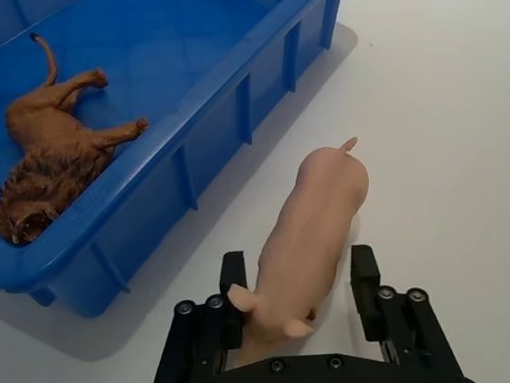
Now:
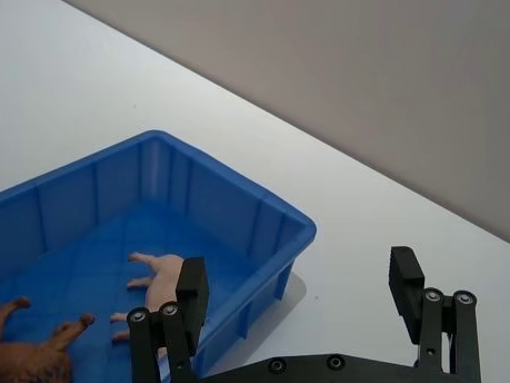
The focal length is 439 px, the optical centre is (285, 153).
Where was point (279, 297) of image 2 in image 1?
[326, 47]
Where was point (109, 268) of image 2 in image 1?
[110, 36]
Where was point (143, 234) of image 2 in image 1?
out of view
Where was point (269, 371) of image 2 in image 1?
on the gripper
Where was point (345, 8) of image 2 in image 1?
out of view
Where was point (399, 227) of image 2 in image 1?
out of view
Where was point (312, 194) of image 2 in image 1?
out of view
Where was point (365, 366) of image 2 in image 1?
on the gripper
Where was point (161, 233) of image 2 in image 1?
out of view
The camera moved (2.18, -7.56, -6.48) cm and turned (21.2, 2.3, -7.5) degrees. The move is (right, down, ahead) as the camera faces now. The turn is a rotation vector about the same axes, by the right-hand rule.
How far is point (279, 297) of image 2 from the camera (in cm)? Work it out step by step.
In image 1: (326, 47)
Lens distortion: small
Without the rotation = (326, 47) rotated by (-21.2, -2.3, 7.5) degrees = (310, 216)
Shift in y = 216 − 297 = -81 px
Pixels from centre = 216 − 153 = 63 px
Depth = (focal length × move down − pixels from centre × move ahead) ÷ shift = (439 × (-7.56) − 63 × (-6.48)) ÷ (-81) = (-3318.84 − (-408.24)) ÷ (-81) = -2910.6 ÷ (-81) = 35.9 cm
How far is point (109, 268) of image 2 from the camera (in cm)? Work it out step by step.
In image 1: (110, 36)
Lens distortion: small
Without the rotation = (110, 36) rotated by (-21.2, -2.3, 7.5) degrees = (102, 178)
Shift in y = 178 − 268 = -90 px
Pixels from centre = 178 − 153 = 25 px
Depth = (focal length × move down − pixels from centre × move ahead) ÷ shift = (439 × (-7.56) − 25 × (-6.48)) ÷ (-90) = (-3318.84 − (-162)) ÷ (-90) = -3156.84 ÷ (-90) = 35.1 cm
